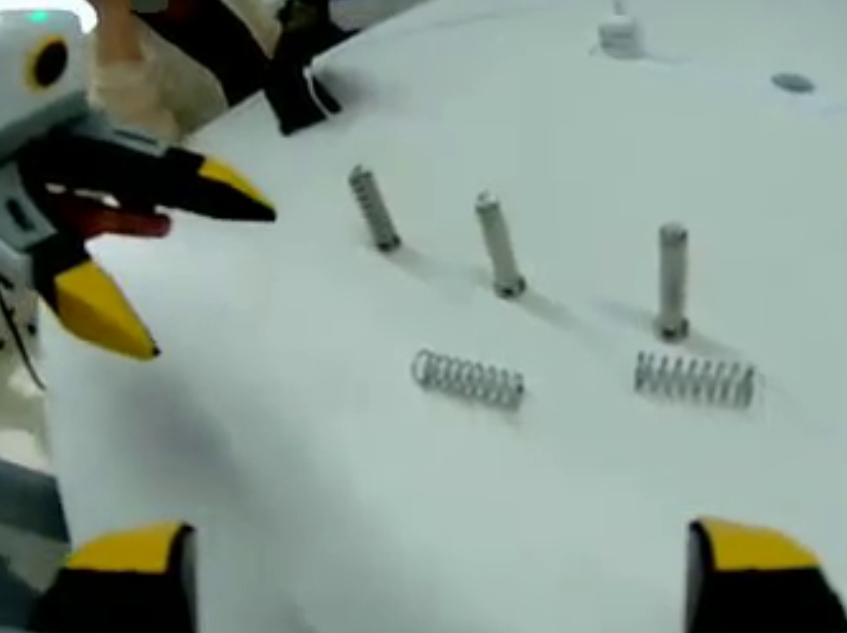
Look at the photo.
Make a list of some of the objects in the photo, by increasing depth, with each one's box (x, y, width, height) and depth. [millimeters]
1. metal spring: [633, 353, 125, 56], 189 mm
2. metal bolt: [656, 224, 33, 119], 220 mm
3. metal spring: [412, 348, 112, 64], 236 mm
4. metal bolt: [476, 193, 51, 104], 269 mm
5. metal spring: [348, 165, 54, 87], 303 mm

